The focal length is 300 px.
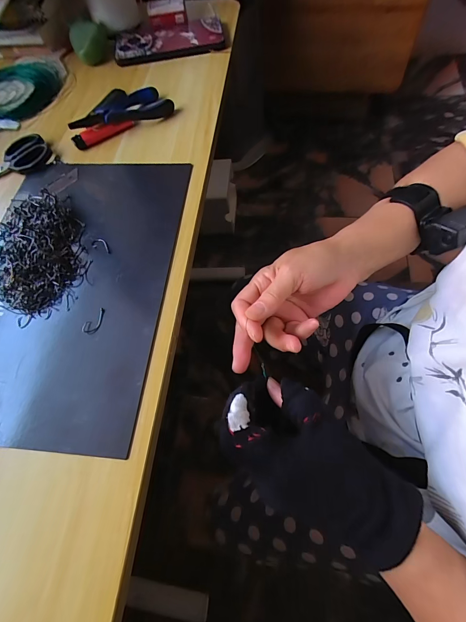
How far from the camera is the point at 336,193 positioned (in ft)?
4.299

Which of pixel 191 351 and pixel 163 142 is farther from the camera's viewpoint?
pixel 191 351

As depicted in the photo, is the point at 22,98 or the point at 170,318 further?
the point at 22,98

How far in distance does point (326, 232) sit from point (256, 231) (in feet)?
0.986

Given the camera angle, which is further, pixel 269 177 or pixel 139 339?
pixel 269 177

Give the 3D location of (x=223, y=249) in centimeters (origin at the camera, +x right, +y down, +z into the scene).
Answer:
(-3.8, -26.5, 124.8)

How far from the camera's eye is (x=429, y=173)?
313 millimetres

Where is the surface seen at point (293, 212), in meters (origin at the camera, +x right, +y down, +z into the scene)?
(0.276, -0.451, 1.314)

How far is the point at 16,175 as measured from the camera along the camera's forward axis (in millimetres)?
354

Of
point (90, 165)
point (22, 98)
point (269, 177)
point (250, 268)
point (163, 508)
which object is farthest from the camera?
point (269, 177)

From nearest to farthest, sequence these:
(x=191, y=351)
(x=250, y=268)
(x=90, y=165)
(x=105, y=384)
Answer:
1. (x=105, y=384)
2. (x=90, y=165)
3. (x=191, y=351)
4. (x=250, y=268)

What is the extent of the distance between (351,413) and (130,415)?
1.150 ft

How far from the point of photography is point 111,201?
1.087 feet

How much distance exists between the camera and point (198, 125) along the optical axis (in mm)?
369

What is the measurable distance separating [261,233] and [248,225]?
11.5 centimetres

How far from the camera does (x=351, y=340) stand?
1.624 ft

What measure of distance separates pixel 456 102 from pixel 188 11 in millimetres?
1764

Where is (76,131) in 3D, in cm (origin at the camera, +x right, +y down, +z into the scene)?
(-19.1, -22.0, 36.0)

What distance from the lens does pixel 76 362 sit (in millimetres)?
256

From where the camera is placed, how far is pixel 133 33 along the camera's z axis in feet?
1.440

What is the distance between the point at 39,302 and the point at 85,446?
0.454ft

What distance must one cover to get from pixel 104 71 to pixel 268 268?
0.411 meters

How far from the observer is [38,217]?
0.977 feet
